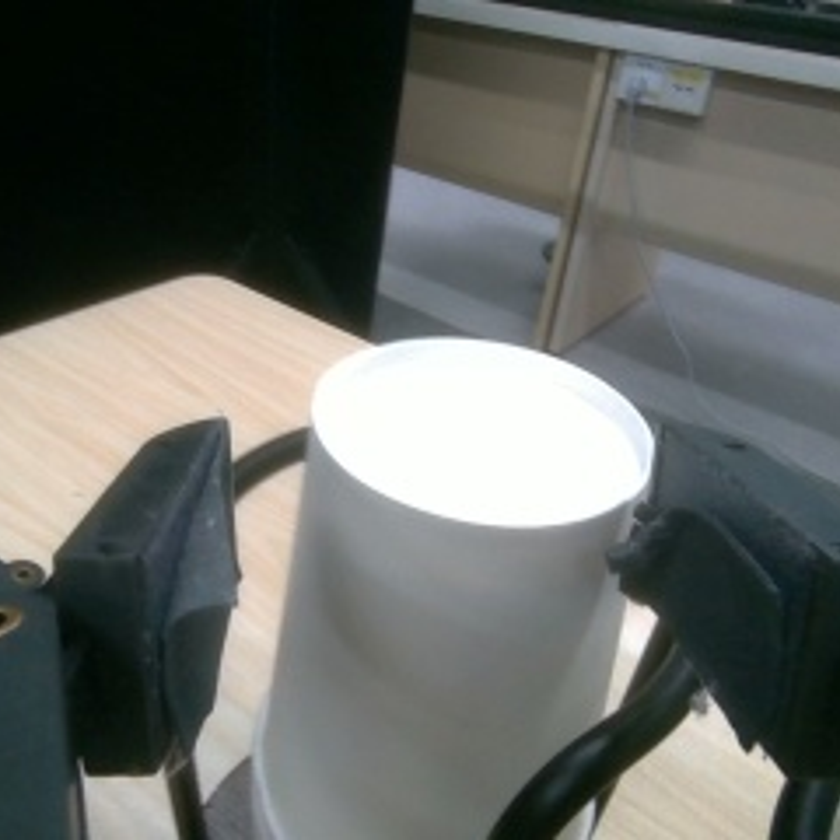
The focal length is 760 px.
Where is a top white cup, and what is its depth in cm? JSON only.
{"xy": [453, 561], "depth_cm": 11.5}
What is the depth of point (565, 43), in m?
1.325
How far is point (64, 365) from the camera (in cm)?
40.3
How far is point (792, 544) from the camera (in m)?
0.072
